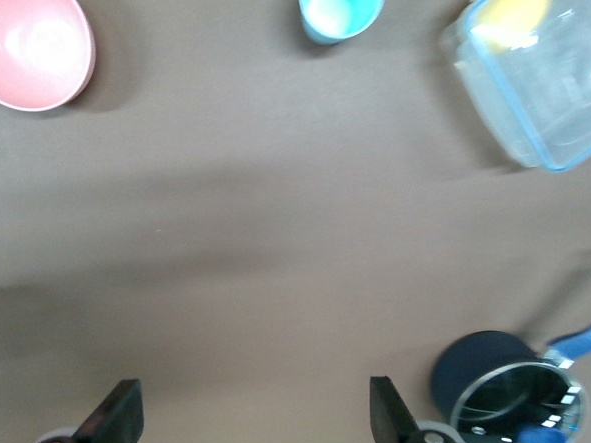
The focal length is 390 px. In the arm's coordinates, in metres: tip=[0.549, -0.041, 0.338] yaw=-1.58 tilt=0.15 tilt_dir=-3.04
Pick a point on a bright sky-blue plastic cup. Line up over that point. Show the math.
Bright sky-blue plastic cup: at (331, 20)
Where the gripper would land: (267, 217)
Gap right in the image ≈ 0.076 m
Gap up in the image ≈ 0.225 m
Image right, in the arm's axes = (cos(yaw), sin(yaw)) = (cos(-1.58), sin(-1.58)) = (-0.009, -1.000)
Image up, in the arm's axes = (-sin(yaw), cos(yaw)) = (1.000, -0.009)
Move = gap right × image right + gap up × image up = 0.076 × (-0.009, -1.000) + 0.225 × (1.000, -0.009) = (0.224, -0.078) m
Goal = tip + move = (0.549, -0.041) + (0.224, -0.078) = (0.773, -0.119) m
Distance to move = √(0.224² + (-0.078)²) = 0.237 m
Lined up to begin with (within 0.02 m)? 0.237 ≥ 0.02, so no
